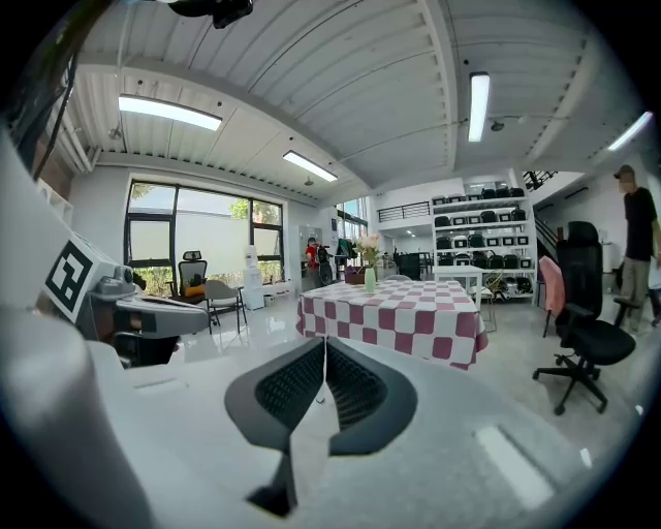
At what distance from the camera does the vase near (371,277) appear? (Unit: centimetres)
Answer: 76.8
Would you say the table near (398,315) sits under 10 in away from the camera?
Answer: no
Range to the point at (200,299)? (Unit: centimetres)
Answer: 198.8
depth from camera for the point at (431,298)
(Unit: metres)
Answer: 0.578
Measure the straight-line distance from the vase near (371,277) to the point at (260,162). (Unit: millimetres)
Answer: 3079
